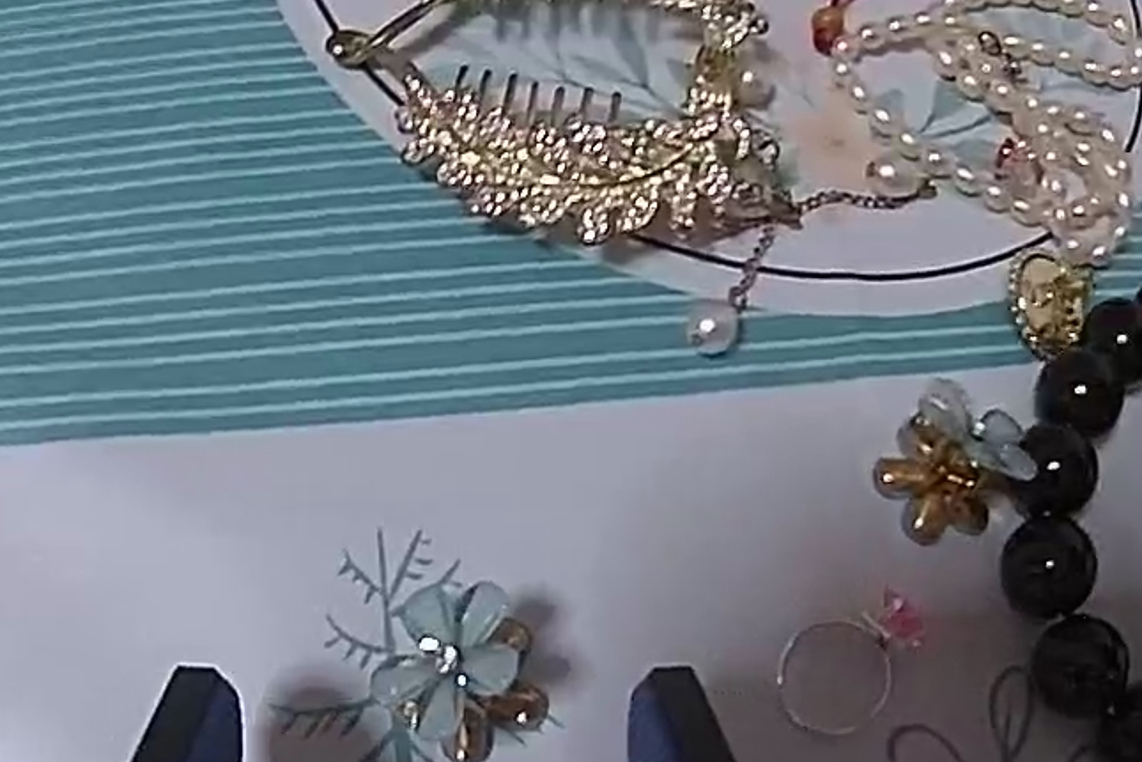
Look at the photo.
**Question:** In the real world, how wide is the pale-blue flower ornament at <461, 686>? No need to be exact. Write numbers in words.
**Answer:** Two centimetres.

**Question:** Depth to the pale-blue flower ornament at <461, 686>, please. No need to be exact. Write numbers in words.
**Answer:** Fourteen centimetres.

